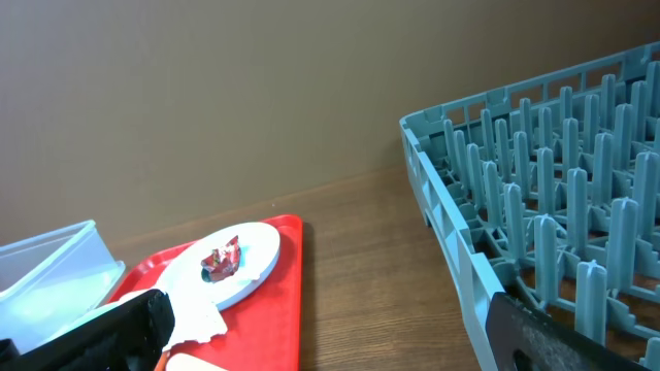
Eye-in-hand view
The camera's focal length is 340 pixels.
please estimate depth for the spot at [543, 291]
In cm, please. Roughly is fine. 26 cm
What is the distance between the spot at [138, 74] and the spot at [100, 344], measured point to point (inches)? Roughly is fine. 24 in
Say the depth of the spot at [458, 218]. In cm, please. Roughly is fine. 26 cm
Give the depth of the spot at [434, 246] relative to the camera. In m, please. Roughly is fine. 0.39 m
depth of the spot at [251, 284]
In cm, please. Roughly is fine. 40 cm
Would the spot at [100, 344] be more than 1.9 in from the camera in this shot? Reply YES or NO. YES
